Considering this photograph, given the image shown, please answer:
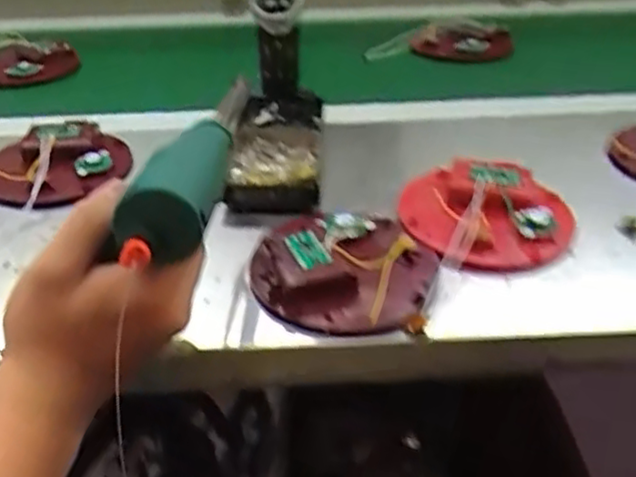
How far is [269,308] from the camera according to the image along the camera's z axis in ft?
1.432

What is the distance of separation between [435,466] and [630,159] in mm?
423

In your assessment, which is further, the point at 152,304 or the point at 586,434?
the point at 586,434

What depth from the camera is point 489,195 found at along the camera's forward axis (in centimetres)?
50.5

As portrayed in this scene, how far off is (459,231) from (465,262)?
3.0 centimetres

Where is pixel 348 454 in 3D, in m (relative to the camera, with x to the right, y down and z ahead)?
(0.042, 0.295, 0.964)

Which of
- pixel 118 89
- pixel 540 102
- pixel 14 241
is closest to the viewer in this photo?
pixel 14 241

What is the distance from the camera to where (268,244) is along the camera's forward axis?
0.455m

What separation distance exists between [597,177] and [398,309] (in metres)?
0.248

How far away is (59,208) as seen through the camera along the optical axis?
519mm

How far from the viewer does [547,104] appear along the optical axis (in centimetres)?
66.6

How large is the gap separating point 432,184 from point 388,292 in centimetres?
14.2

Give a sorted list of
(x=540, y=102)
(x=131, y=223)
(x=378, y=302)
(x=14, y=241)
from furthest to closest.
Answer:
(x=540, y=102) > (x=14, y=241) > (x=378, y=302) > (x=131, y=223)

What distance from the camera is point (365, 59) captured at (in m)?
0.807

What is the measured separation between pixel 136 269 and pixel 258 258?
0.129 metres

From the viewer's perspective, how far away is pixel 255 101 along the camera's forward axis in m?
0.638

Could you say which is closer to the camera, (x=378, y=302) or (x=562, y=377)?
(x=378, y=302)

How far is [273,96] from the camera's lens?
0.631 meters

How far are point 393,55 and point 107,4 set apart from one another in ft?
0.960

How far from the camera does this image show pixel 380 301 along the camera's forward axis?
1.402 ft

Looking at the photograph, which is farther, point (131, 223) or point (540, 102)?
point (540, 102)

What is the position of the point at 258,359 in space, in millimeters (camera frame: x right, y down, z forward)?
(-35, 72, 418)

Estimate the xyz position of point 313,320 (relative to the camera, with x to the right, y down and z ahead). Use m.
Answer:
(-0.003, 0.049, 0.421)
